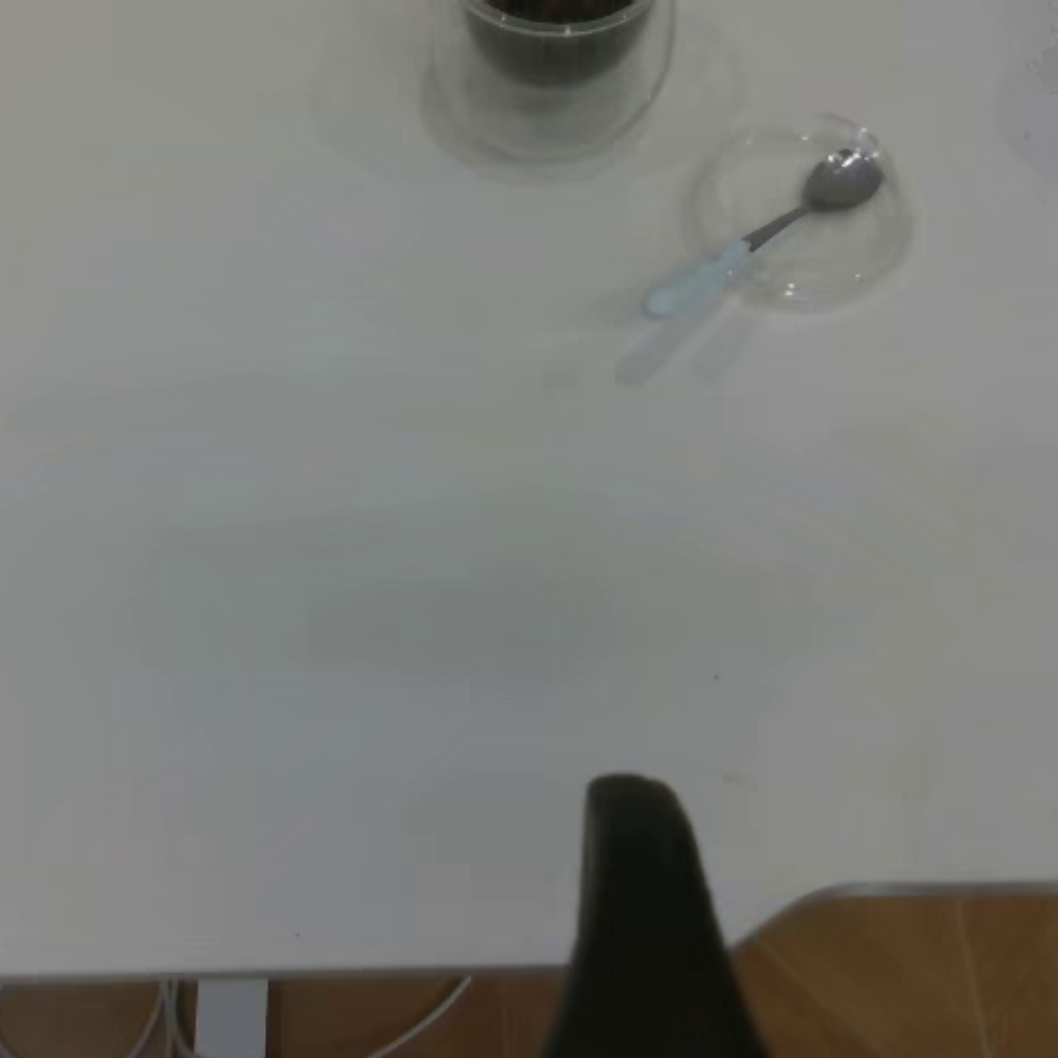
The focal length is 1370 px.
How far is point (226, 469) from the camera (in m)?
0.526
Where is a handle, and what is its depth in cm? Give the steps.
Pixel: (705, 280)
Endpoints: (646, 311), (750, 254)
Apparent size = √((750 − 646)² + (311 − 254)²) = 119 px
Real size ≈ 5.0 cm
Depth = focal length × real size ÷ apparent size = 1370 × 5.0 ÷ 119 = 57.6 cm
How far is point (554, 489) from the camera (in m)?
0.517
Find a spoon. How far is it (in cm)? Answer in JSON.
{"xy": [845, 178], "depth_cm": 56.9}
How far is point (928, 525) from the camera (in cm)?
50.4
